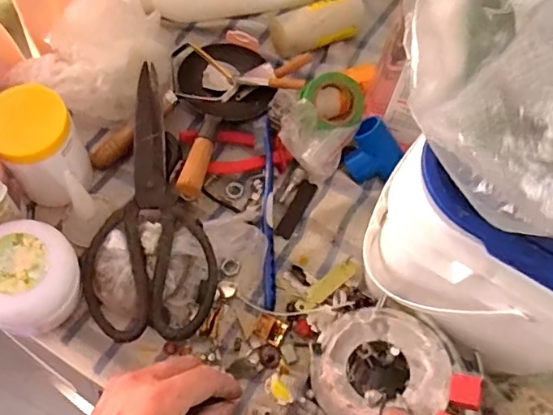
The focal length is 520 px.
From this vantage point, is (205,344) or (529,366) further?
(205,344)

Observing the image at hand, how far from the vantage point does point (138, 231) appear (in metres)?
0.449

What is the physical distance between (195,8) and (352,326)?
36.8cm

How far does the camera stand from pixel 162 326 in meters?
0.422

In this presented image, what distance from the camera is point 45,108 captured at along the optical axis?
1.330 ft

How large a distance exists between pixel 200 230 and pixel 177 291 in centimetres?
5.9

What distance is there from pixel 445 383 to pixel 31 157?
14.01 inches

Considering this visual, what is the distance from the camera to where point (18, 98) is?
0.402 meters

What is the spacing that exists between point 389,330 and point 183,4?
1.275 feet

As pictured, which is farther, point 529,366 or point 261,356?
point 261,356

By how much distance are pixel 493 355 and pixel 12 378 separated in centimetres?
128.1

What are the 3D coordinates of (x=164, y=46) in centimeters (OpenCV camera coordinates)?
(-11.6, -16.6, 53.1)

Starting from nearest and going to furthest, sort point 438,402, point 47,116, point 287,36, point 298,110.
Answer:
1. point 438,402
2. point 47,116
3. point 298,110
4. point 287,36

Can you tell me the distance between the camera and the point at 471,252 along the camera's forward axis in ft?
1.018

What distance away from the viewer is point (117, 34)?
0.490 meters

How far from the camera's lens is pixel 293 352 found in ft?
1.474

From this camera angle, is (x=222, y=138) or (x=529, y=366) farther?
(x=222, y=138)

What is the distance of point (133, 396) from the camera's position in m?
0.335

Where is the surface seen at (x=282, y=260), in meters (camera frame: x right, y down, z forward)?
(0.005, 0.049, 0.482)

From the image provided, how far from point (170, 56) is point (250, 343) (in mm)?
302

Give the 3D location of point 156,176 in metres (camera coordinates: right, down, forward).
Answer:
(-0.109, -0.028, 0.465)

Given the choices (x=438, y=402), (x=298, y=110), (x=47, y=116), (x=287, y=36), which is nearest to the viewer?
(x=438, y=402)

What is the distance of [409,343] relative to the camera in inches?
15.61
